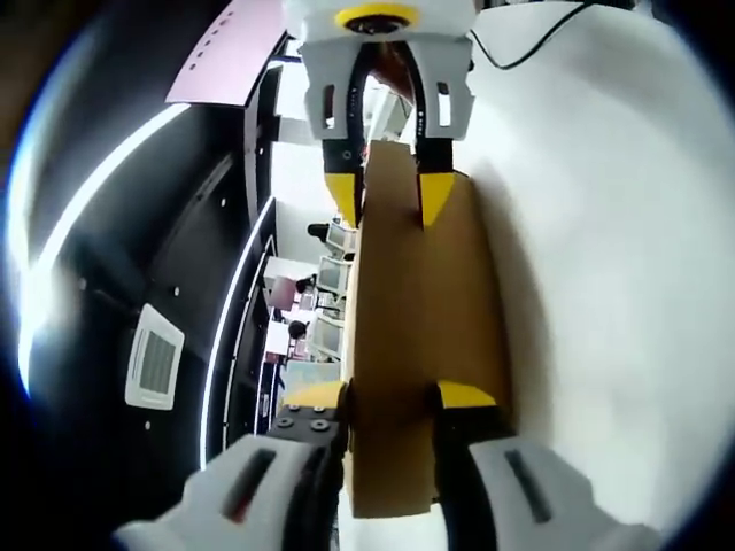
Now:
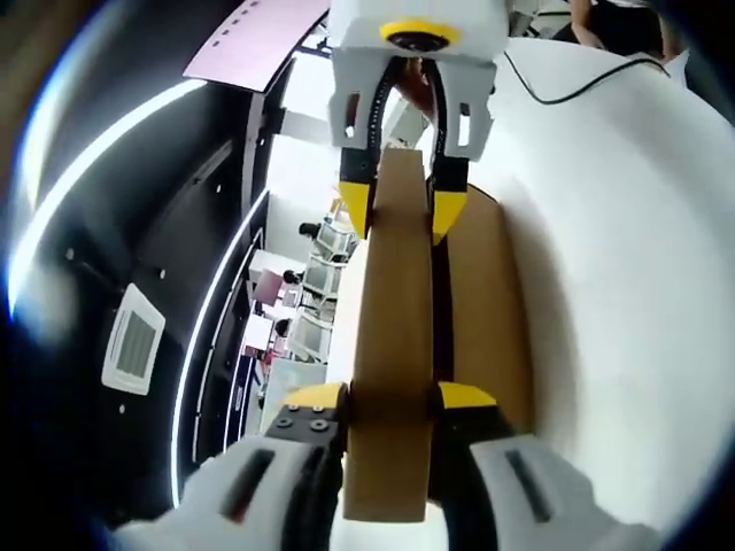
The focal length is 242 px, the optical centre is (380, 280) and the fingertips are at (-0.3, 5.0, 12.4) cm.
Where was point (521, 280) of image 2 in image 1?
[495, 264]
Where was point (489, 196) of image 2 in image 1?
[464, 174]
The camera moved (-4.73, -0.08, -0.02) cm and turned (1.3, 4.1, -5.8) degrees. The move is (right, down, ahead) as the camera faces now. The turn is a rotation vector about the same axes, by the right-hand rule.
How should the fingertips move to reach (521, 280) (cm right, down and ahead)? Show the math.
Match in image 1: (495, 264)
Lens distortion: too large to triangulate
Depth ≈ 20.8 cm
Right of the camera ≈ 13.9 cm
Down from the camera ≈ 0.1 cm
From the fingertips = (right, down, depth) - fingertips = (13.9, 0.1, 20.8) - (-0.3, 5.0, 12.4) = (14.2, -4.9, 8.4) cm
Between the fingers? no
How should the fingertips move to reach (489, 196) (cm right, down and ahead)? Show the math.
Match in image 1: (464, 174)
Lens distortion: too large to triangulate
Depth ≈ 27.5 cm
Right of the camera ≈ 14.0 cm
Down from the camera ≈ -10.7 cm
From the fingertips = (right, down, depth) - fingertips = (14.0, -10.7, 27.5) - (-0.3, 5.0, 12.4) = (14.3, -15.7, 15.1) cm
Between the fingers? no
